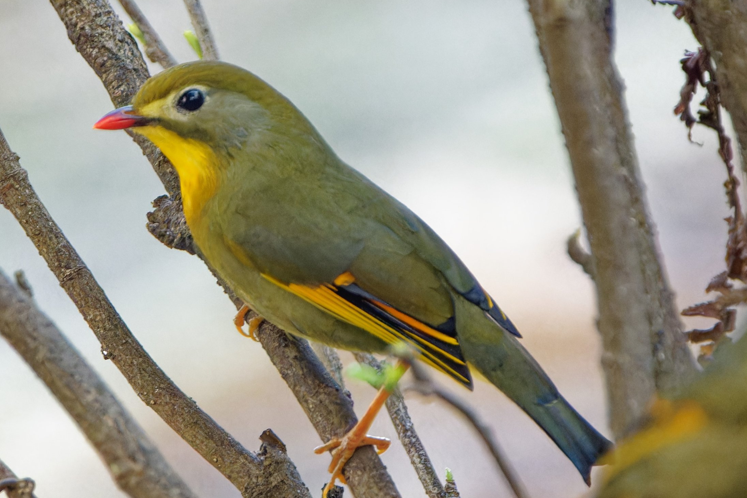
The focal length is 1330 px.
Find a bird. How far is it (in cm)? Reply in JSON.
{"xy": [330, 247], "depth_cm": 28.7}
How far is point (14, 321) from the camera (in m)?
0.173
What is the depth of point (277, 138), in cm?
30.1
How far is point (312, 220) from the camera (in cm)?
28.9
